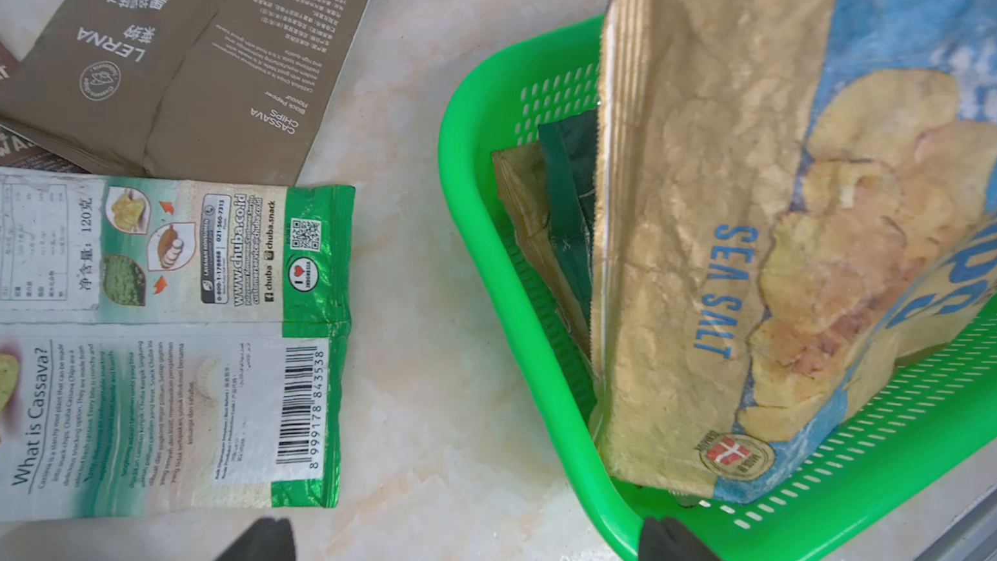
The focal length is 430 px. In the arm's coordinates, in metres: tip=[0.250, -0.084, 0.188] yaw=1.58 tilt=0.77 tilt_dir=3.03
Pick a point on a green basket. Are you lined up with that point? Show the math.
Green basket: at (948, 402)
Spot straight below the gripper: (421, 458)
Gap right in the picture ≈ 0.266 m
Gap up in the picture ≈ 0.027 m
Picture right, in the arm's axes = (cos(yaw), sin(yaw)) = (cos(1.58), sin(1.58)) = (-0.009, 1.000)
Picture up, in the arm's axes = (-sin(yaw), cos(yaw)) = (-1.000, -0.009)
Move = gap right × picture right + gap up × picture up = 0.266 × (-0.009, 1.000) + 0.027 × (-1.000, -0.009) = (-0.029, 0.266) m
Goal = tip + move = (0.250, -0.084) + (-0.029, 0.266) = (0.221, 0.182) m
Length of the move = √((-0.029)² + 0.266²) = 0.268 m
Lined up (within 0.02 m)? 0.268 ≥ 0.02, so no
